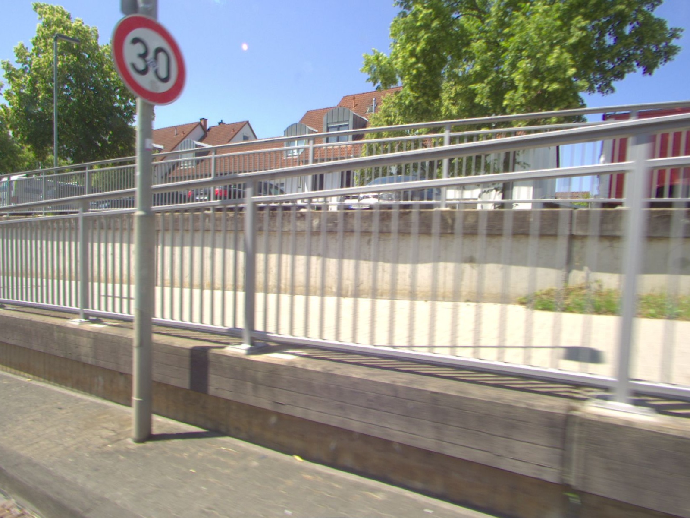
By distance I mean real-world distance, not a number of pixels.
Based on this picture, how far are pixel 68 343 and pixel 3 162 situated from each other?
26.5 m

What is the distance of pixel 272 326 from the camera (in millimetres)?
4403

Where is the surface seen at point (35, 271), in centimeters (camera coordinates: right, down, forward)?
(-369, 14, 496)

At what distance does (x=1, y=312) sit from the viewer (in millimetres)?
5216

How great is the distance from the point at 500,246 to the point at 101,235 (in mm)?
5094

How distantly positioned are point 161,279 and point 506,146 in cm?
301

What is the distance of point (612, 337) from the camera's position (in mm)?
4017

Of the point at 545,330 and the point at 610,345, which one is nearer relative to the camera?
the point at 610,345

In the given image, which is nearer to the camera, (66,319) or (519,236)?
(66,319)

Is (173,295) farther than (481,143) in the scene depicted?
Yes

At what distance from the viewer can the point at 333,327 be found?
4.43 metres

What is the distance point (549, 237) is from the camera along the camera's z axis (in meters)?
5.97

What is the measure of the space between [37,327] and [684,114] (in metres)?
5.81

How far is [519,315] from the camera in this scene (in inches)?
207

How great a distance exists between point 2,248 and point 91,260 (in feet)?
6.96

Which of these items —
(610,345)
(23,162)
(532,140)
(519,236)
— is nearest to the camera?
(532,140)

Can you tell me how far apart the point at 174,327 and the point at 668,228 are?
230 inches

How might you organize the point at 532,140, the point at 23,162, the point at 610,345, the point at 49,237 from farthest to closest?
the point at 23,162, the point at 49,237, the point at 610,345, the point at 532,140

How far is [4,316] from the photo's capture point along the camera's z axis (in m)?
5.10

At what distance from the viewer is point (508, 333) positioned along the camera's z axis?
13.8 ft

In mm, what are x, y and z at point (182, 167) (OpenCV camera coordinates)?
(-3573, -1936, 9269)

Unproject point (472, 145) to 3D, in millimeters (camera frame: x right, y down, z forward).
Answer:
(691, -590, 2315)

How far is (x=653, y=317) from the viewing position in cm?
491
